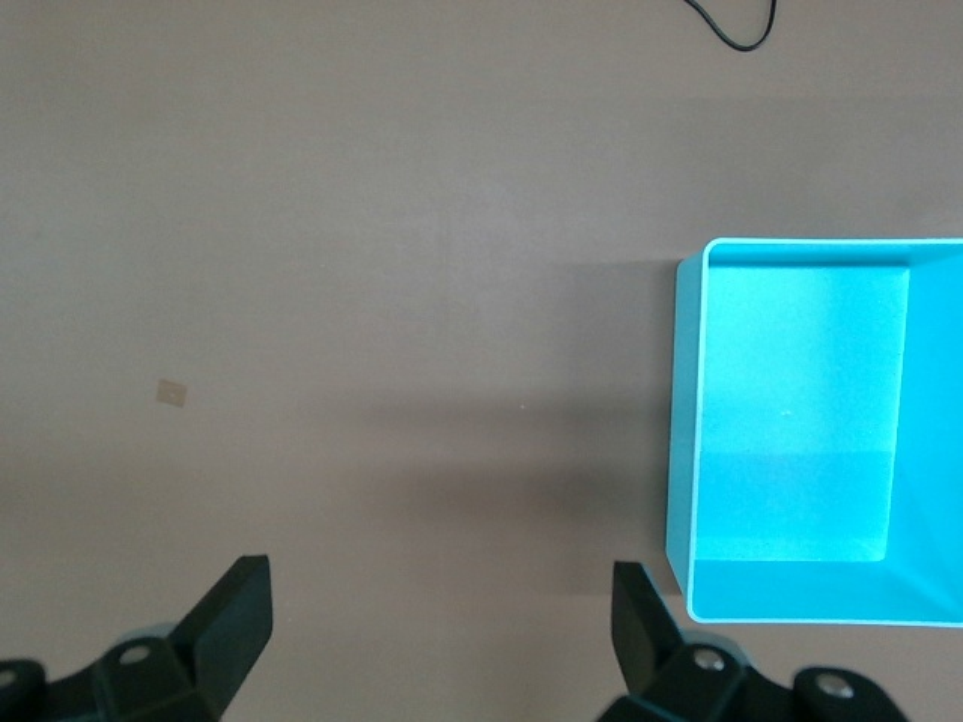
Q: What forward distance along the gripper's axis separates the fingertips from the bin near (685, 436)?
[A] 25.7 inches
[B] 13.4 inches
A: B
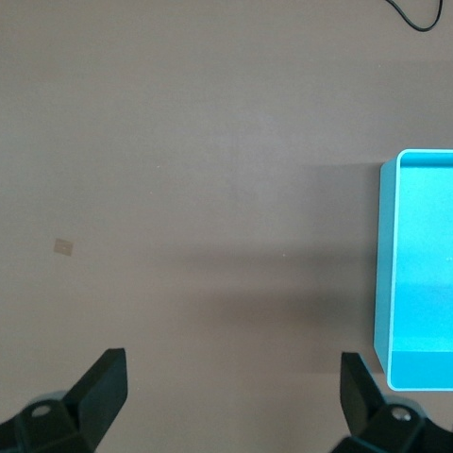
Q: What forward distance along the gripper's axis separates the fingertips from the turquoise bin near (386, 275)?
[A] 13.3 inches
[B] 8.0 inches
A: A
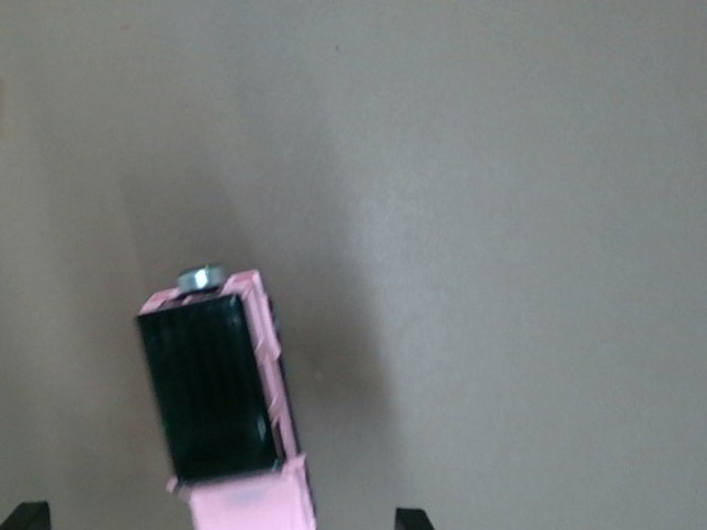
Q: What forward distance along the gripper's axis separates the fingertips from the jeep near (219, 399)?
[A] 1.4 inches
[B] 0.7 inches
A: A
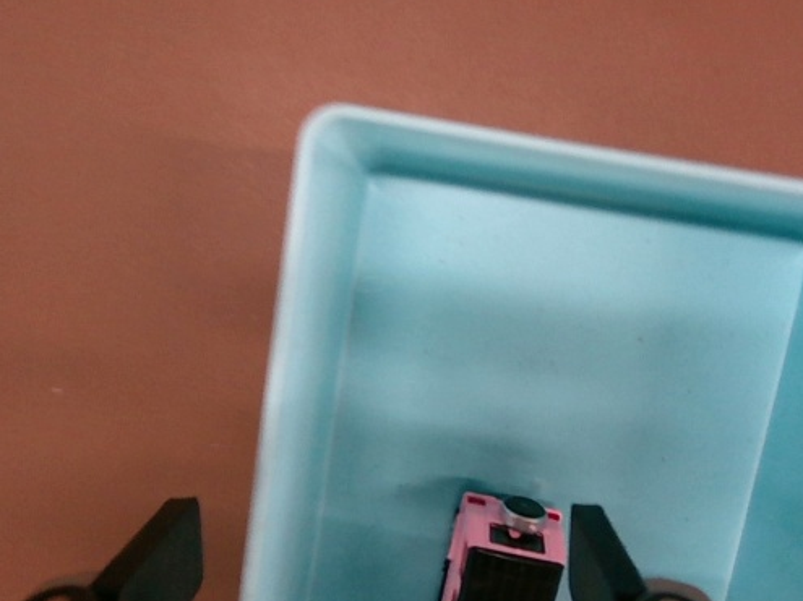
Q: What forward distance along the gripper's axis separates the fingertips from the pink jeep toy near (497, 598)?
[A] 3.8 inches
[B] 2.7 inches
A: A
